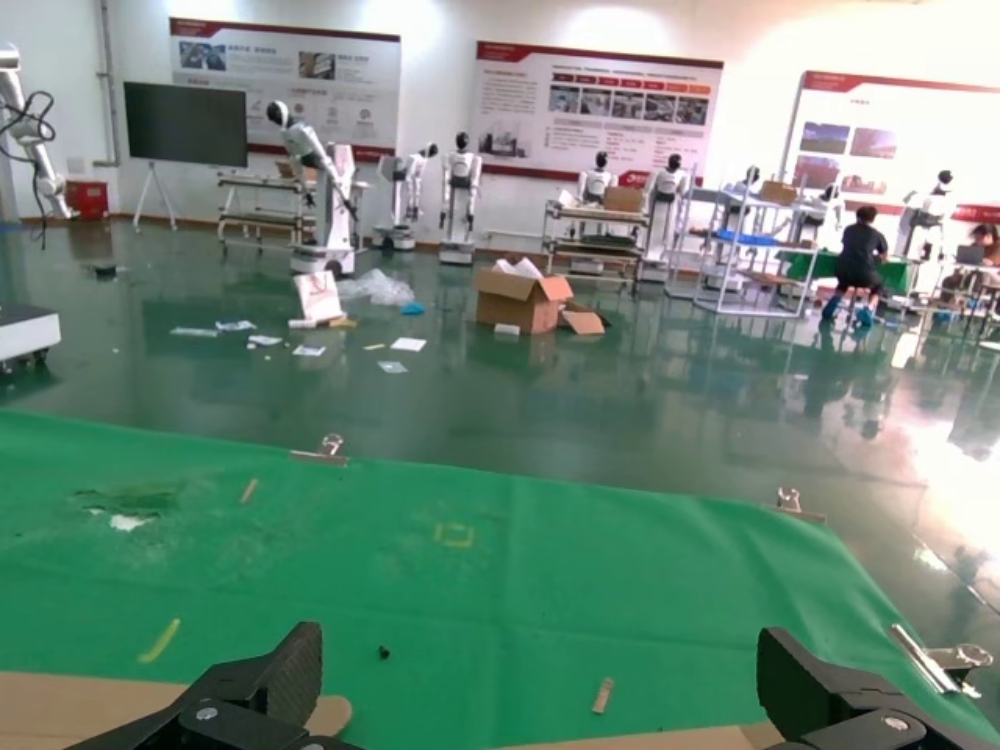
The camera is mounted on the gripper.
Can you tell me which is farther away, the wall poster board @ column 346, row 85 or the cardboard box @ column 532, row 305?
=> The wall poster board
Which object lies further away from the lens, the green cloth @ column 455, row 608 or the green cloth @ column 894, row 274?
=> The green cloth @ column 894, row 274
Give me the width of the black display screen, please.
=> Approximately 81.4 centimetres
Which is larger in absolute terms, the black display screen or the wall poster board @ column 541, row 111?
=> The wall poster board
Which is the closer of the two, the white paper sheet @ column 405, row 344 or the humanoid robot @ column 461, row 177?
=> The white paper sheet
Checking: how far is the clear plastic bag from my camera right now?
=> Approximately 521.0 centimetres
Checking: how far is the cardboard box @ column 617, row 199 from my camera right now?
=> Approximately 597.9 centimetres
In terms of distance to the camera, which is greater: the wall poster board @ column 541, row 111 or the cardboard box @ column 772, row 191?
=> The wall poster board
